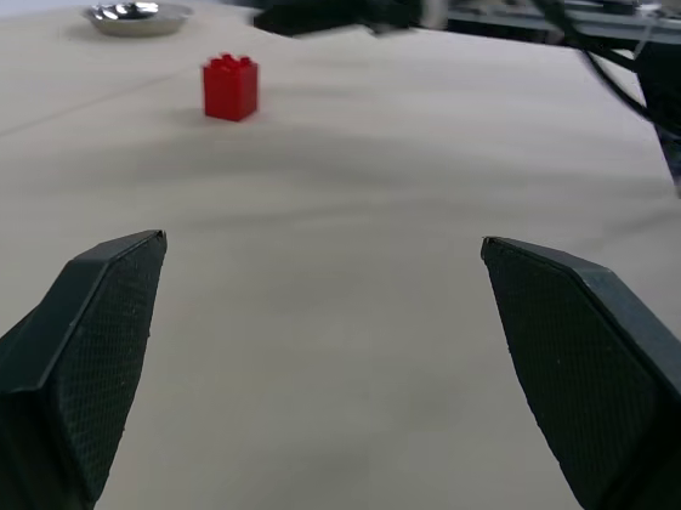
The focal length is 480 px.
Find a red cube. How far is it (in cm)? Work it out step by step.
Position in the image: (230, 89)
Endpoints: (230, 54), (230, 120)
Size in pixels = 120 - 54 = 66 px
Real size ≈ 4.9 cm
Depth = focal length * real size / size in pixels = 480 * 4.9 / 66 = 35.6 cm
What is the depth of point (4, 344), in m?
0.06
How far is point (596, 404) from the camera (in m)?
0.07
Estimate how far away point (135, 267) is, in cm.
8.3
